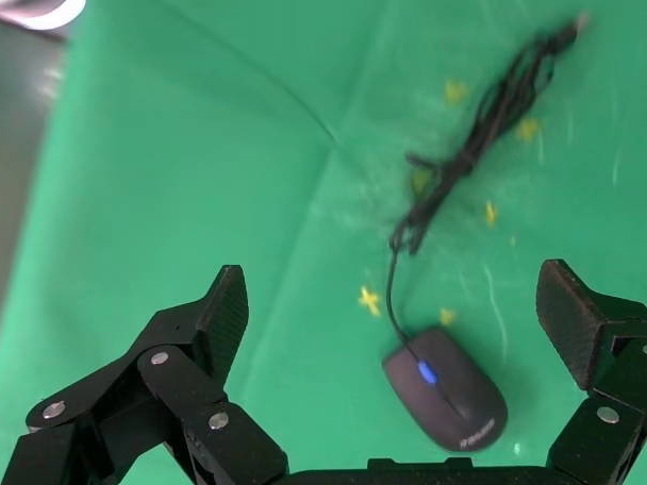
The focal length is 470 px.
Question: What's the difference between how far the mouse located at <444, 387> is and how far the surface at <372, 477> is from the camera?
[A] 24.1 centimeters [B] 14.9 centimeters [C] 38.8 centimeters
Answer: A

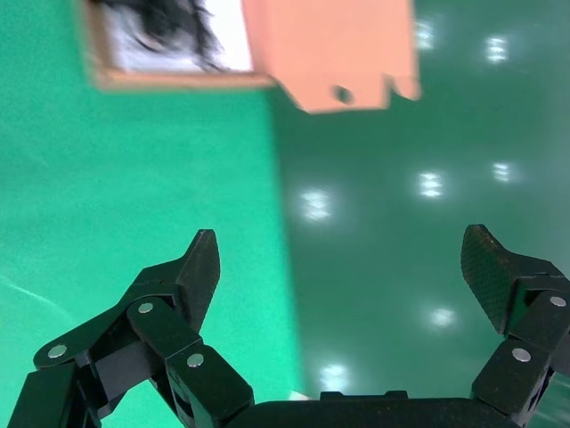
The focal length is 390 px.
Question: What's the difference between how far the surface at <418, 369> is and how far the box located at <328, 53> is from the camera?
[A] 18.3 centimeters [B] 60.4 centimeters [C] 33.3 centimeters [D] 109.7 centimeters
Answer: A

